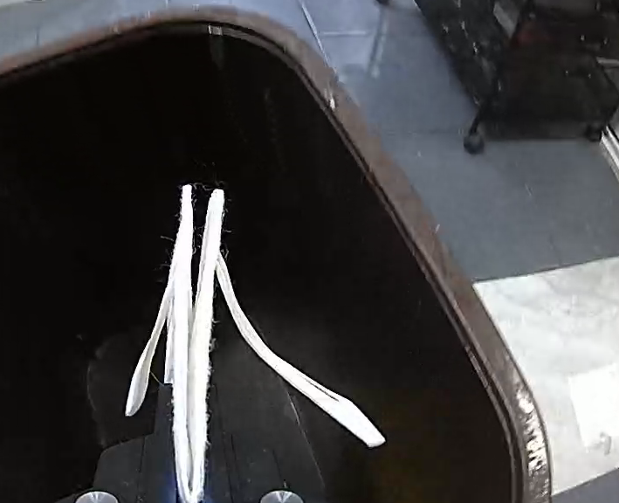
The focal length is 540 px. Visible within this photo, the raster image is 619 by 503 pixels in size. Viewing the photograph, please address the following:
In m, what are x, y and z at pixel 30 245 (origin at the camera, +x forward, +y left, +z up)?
(0.312, 0.177, 0.005)

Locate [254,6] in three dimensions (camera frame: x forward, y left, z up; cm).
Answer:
(111.7, 10.2, 55.0)

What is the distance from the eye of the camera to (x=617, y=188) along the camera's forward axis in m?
0.97

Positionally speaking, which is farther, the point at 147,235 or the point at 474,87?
the point at 474,87

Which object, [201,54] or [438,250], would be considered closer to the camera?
[438,250]

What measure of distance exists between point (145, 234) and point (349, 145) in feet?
0.70

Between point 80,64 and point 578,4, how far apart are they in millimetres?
772

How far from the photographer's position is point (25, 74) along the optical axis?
0.23 m

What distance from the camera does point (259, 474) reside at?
8.8 centimetres

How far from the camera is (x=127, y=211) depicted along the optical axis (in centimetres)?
34.7

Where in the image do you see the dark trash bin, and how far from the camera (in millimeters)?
(501, 351), 174 millimeters

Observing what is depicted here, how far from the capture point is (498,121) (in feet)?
3.09

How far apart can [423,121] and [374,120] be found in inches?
3.77

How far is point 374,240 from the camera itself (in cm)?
21.9

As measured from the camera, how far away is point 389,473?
267 mm

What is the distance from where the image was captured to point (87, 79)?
9.91 inches

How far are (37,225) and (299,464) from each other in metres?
0.29

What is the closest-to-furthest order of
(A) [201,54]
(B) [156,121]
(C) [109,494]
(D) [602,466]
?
(C) [109,494] < (A) [201,54] < (B) [156,121] < (D) [602,466]
